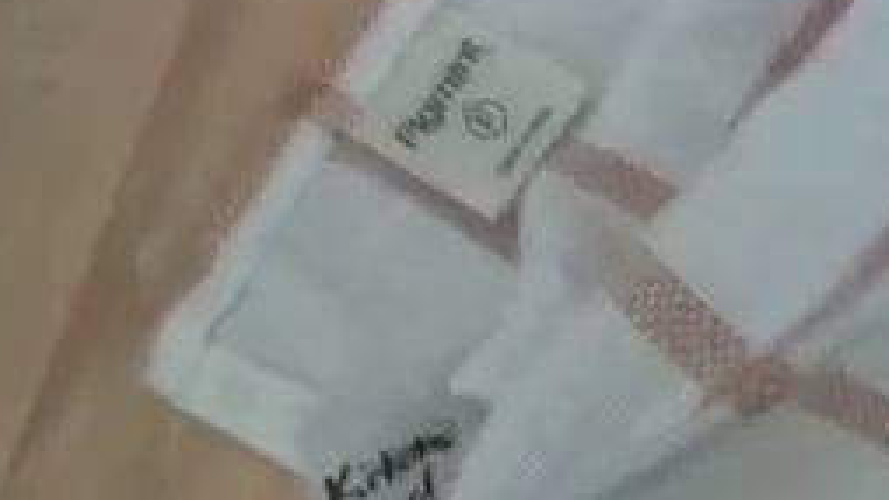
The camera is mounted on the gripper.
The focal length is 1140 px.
**Question:** Width across the paper tag at (470, 110), please. In metres, please. Roughly is fine. Reply in plain English.
**Answer:** Just about 0.03 m.

**Question:** what depth is the paper tag at (470, 110) at
In metres, please. Roughly is fine. Reply in plain English.
**Answer:** About 0.18 m.

